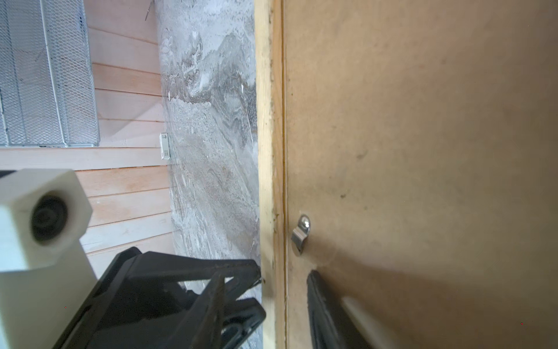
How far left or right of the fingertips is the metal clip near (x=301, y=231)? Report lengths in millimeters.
19 millimeters right
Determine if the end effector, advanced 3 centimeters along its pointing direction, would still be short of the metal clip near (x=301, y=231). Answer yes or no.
no
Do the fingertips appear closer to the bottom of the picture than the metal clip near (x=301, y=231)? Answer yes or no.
yes
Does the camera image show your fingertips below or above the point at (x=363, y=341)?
above
